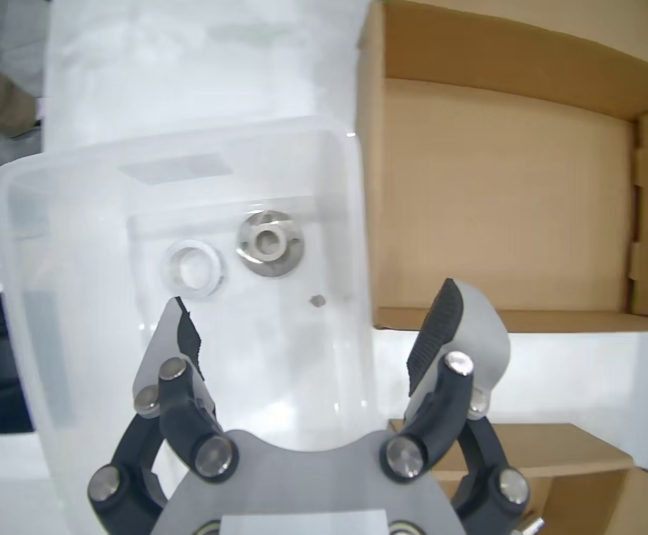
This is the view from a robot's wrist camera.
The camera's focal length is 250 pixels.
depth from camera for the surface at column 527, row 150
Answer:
Around 23.4 cm.
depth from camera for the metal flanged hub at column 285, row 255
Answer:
Around 22.6 cm.
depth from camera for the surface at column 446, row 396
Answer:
Around 6.8 cm.
